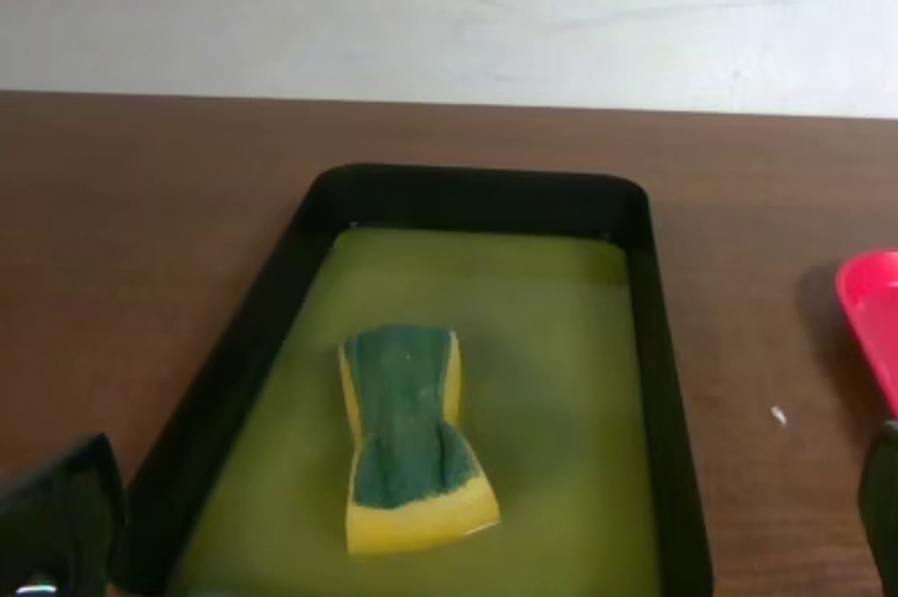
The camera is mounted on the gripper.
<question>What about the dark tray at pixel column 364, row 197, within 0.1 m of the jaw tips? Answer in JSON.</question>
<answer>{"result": false}</answer>
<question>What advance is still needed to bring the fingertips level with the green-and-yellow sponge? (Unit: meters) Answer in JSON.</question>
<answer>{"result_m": 0.120}</answer>
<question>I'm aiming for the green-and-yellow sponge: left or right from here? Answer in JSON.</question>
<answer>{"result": "left"}</answer>
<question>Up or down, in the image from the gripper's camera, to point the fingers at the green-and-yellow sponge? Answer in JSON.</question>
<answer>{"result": "down"}</answer>
